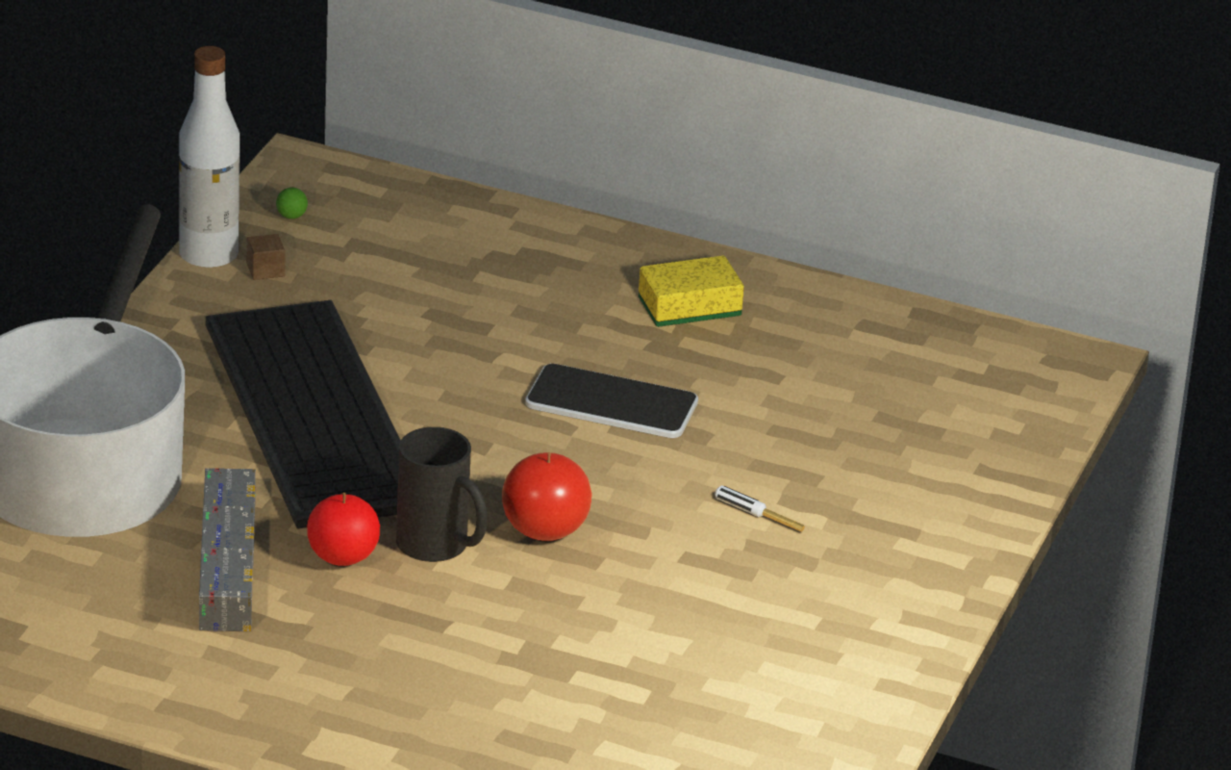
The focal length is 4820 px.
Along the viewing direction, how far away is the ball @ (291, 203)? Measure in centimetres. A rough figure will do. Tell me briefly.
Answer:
The depth is 494 cm.
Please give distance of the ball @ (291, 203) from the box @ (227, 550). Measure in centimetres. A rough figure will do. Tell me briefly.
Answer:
About 63 cm, straight-line.
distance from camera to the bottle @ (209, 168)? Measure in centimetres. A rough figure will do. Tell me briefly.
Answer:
I'd say 481 cm.
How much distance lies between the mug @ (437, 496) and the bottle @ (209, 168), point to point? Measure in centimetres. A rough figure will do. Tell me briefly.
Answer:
They're about 55 cm apart.
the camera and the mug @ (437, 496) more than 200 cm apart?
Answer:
Yes.
